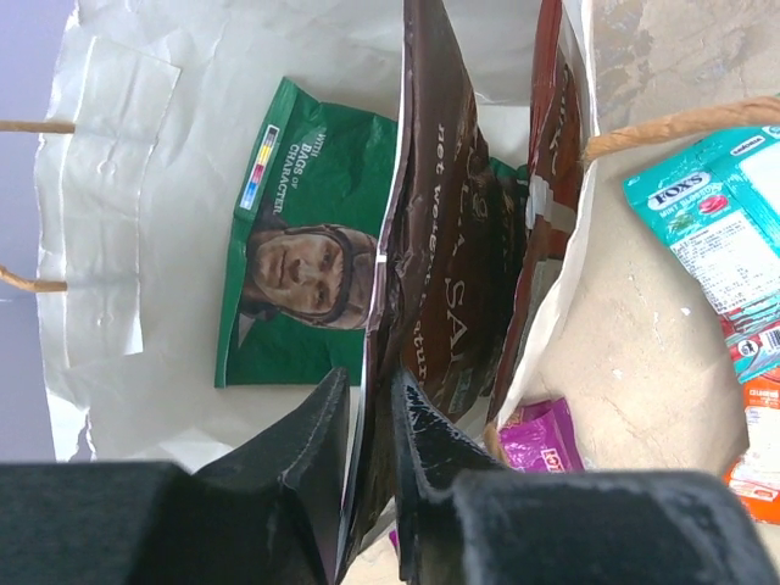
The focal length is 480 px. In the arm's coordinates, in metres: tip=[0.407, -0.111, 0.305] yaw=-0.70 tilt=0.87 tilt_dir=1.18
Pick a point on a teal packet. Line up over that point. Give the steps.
Teal packet: pixel (708, 201)
Spot straight below the gripper: (490, 320)
Gap right in the image ≈ 0.160 m
Gap up in the image ≈ 0.092 m
Image right, in the arm's axes = (cos(yaw), sin(yaw)) = (cos(-0.70), sin(-0.70)) = (0.765, -0.644)
Image up, in the arm's axes = (-sin(yaw), cos(yaw)) = (0.644, 0.765)
Move = gap right × image right + gap up × image up = 0.160 × (0.765, -0.644) + 0.092 × (0.644, 0.765) = (0.182, -0.033) m
Target = tip + move = (0.407, -0.111) + (0.182, -0.033) = (0.589, -0.144) m
Length of the move = √(0.182² + (-0.033)²) = 0.185 m
Lined up to begin with (within 0.02 m)? 0.185 ≥ 0.02, so no
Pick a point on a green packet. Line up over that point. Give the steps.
Green packet: pixel (312, 198)
Spot straight below the gripper: (490, 320)
Gap right in the image ≈ -0.109 m
Gap up in the image ≈ 0.091 m
Image right, in the arm's axes = (cos(yaw), sin(yaw)) = (cos(-0.70), sin(-0.70)) = (0.765, -0.644)
Image up, in the arm's axes = (-sin(yaw), cos(yaw)) = (0.644, 0.765)
Move = gap right × image right + gap up × image up = -0.109 × (0.765, -0.644) + 0.091 × (0.644, 0.765) = (-0.025, 0.140) m
Target = tip + move = (0.407, -0.111) + (-0.025, 0.140) = (0.382, 0.029) m
Length of the move = √((-0.025)² + 0.140²) = 0.142 m
Lined up to begin with (within 0.02 m)? 0.142 ≥ 0.02, so no
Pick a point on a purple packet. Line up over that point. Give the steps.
Purple packet: pixel (538, 438)
Spot straight below the gripper: (490, 320)
Gap right in the image ≈ 0.043 m
Gap up in the image ≈ -0.087 m
Image right, in the arm's axes = (cos(yaw), sin(yaw)) = (cos(-0.70), sin(-0.70)) = (0.765, -0.644)
Image up, in the arm's axes = (-sin(yaw), cos(yaw)) = (0.644, 0.765)
Move = gap right × image right + gap up × image up = 0.043 × (0.765, -0.644) + (-0.087) × (0.644, 0.765) = (-0.023, -0.094) m
Target = tip + move = (0.407, -0.111) + (-0.023, -0.094) = (0.384, -0.205) m
Length of the move = √((-0.023)² + (-0.094)²) = 0.097 m
Lined up to begin with (within 0.02 m)? 0.097 ≥ 0.02, so no
